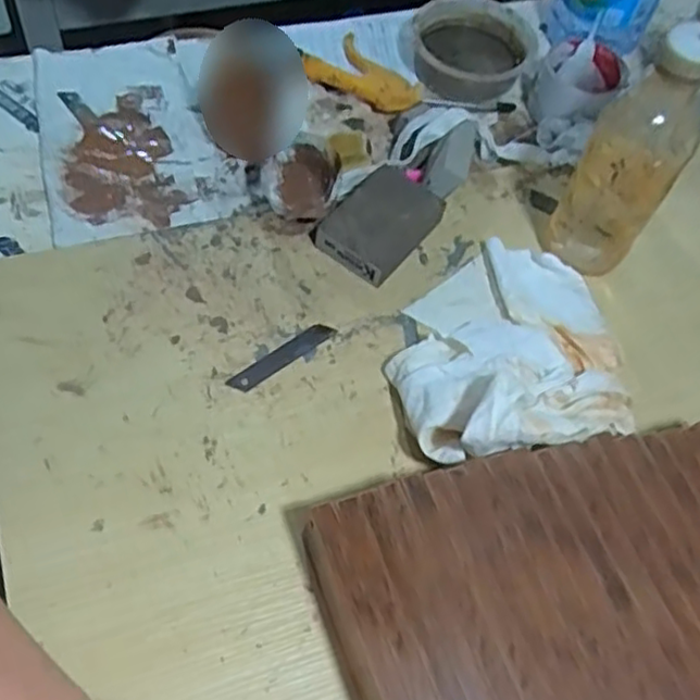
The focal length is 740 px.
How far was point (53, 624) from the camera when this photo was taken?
1.485 ft

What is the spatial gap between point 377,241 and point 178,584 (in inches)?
12.94

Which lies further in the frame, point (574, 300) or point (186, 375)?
point (574, 300)

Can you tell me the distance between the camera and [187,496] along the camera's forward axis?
51.6 centimetres

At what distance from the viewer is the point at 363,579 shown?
438mm

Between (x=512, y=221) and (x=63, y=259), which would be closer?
(x=63, y=259)

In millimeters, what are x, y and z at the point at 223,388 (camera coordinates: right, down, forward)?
(-99, 30, 567)

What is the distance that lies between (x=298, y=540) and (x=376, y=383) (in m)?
0.146

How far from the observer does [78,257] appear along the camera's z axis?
61.4 centimetres

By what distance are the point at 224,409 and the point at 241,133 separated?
35.4 cm

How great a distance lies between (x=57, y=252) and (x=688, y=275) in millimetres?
556

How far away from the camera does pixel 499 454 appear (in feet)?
1.661

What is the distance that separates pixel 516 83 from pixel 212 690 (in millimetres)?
651

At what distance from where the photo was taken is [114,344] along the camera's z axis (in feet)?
1.898

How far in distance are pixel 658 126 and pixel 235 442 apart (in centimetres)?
37.6

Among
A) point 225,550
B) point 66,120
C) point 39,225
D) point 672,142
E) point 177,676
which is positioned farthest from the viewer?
point 66,120

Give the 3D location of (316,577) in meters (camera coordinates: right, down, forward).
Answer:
(-0.022, 0.154, 0.483)

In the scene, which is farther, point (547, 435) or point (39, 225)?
point (39, 225)

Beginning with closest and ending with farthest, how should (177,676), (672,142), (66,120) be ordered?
1. (177,676)
2. (672,142)
3. (66,120)

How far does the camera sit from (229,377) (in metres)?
0.574

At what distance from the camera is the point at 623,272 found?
0.684 metres

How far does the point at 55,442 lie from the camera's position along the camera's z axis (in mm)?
522

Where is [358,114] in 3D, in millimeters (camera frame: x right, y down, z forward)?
(6, -234, 773)
